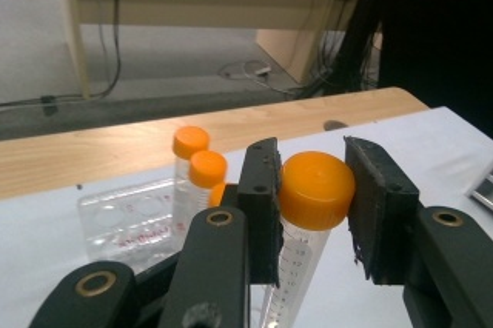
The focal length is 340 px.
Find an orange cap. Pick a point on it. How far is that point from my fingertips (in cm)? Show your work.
Where the fingertips would meet: at (307, 180), depth ~ 11.2 cm
Orange cap: at (316, 191), depth ~ 8.7 cm
Forward = object depth - fingertip depth = 8.7 - 11.2 = -2.5 cm
Right of the fingertips ~ 0.0 cm
Down from the fingertips ~ 0.1 cm
Distance = sqrt(forward**2 + right**2 + down**2) = sqrt((-2.5)**2 + 0.0**2 + 0.1**2) = 2.5 cm
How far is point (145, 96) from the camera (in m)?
1.57
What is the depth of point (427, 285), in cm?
7.1
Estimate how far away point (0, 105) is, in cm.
130.1
